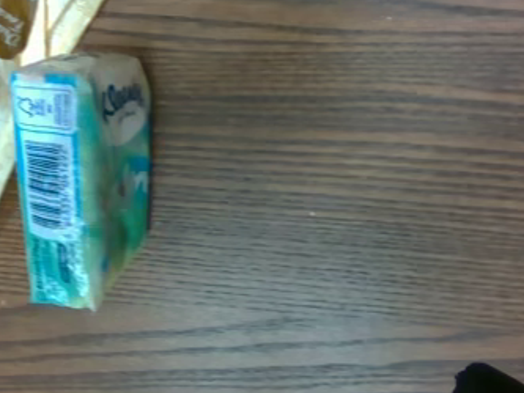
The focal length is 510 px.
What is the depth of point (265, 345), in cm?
21.7
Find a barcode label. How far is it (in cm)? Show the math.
Pixel: (49, 162)
Opposite edges: (46, 134), (53, 239)
Size in the image = sqrt((53 - 46)^2 + (239 - 134)^2) = 105 px
Actual size: about 3.1 cm
Distance from the camera = focal length * actual size / size in the image = 510 * 3.1 / 105 = 15.1 cm
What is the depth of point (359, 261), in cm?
19.6
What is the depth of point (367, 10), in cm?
16.4
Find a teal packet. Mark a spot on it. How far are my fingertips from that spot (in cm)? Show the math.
Where the fingertips would meet: at (210, 387), depth: about 9.5 cm
Teal packet: at (81, 93), depth: about 13.5 cm
Forward = object depth - fingertip depth = 13.5 - 9.5 = 4.0 cm
Right of the fingertips: about -3.4 cm
Down from the fingertips: about -6.3 cm
Straight-line distance = sqrt(forward^2 + right^2 + down^2) = sqrt(4.0^2 + (-3.4)^2 + (-6.3)^2) = 8.2 cm
